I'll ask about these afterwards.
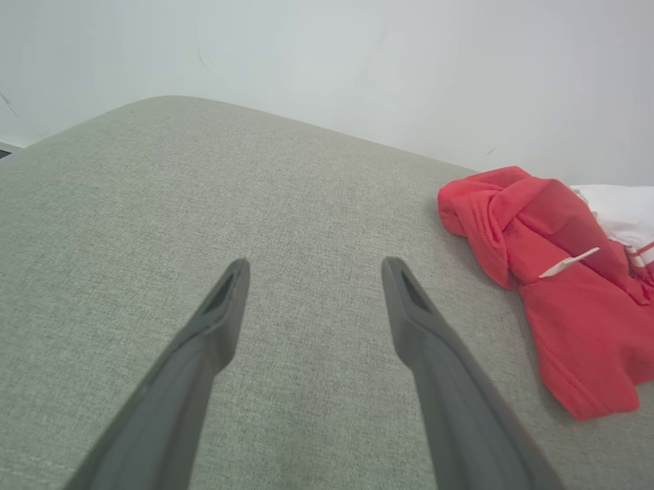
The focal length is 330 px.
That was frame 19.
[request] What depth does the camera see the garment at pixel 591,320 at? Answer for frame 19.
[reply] About 214 millimeters.
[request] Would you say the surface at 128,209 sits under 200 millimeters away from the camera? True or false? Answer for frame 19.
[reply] False.
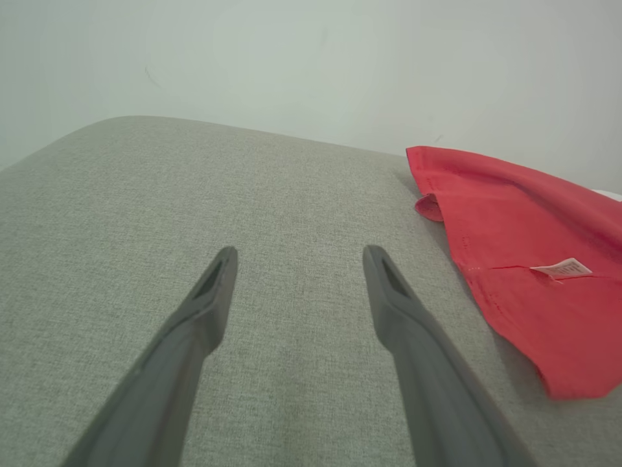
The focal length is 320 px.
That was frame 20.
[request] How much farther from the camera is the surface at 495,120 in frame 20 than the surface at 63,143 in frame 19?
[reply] 332 millimeters.
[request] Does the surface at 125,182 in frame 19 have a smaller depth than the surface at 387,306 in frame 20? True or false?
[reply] False.
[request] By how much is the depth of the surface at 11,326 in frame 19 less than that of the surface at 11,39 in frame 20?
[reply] 380 millimeters.
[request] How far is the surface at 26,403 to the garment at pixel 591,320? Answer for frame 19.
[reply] About 330 millimeters.
